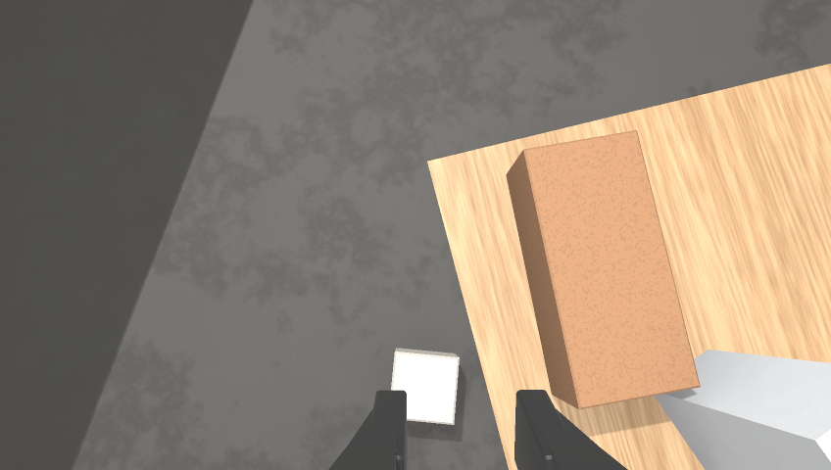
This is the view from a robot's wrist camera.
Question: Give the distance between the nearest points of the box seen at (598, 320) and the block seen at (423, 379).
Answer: 40 mm.

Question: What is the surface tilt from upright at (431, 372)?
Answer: 90°.

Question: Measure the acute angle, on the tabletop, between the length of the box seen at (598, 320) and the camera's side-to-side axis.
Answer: 80°.

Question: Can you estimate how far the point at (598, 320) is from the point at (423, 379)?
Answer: 73 mm.

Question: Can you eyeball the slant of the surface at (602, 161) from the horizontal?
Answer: 0°.

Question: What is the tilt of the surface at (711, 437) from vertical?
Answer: 0°.

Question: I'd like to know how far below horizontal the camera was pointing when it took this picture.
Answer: 81°.

